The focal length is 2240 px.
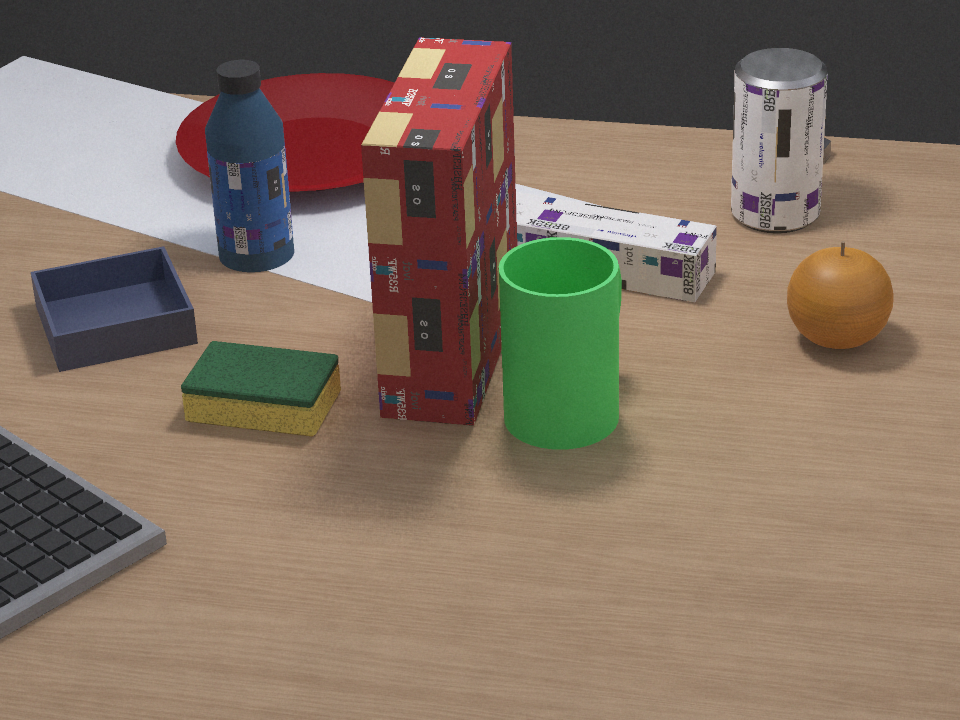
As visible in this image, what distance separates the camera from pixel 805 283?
147.9cm

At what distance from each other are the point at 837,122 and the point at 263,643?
102.5 cm

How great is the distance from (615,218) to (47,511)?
47.1 cm

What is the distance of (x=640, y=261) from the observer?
156.3 centimetres

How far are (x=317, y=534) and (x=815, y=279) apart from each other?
1.238ft

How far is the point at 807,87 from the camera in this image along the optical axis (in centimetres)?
158.2

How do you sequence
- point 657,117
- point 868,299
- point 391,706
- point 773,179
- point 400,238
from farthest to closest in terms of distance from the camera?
point 657,117 > point 773,179 > point 868,299 > point 400,238 > point 391,706

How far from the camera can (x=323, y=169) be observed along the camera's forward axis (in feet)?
5.733

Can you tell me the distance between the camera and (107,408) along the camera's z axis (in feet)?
4.843

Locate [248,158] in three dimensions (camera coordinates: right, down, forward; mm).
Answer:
(-163, -142, 1573)

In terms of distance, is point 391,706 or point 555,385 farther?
point 555,385

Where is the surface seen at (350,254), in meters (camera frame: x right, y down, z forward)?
(-0.095, -0.077, 1.639)

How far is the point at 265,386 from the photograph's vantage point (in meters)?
1.439

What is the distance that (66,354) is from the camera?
1512 mm

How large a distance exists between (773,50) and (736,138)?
0.069 metres

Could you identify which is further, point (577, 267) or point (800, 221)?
point (800, 221)

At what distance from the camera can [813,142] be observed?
1.610m
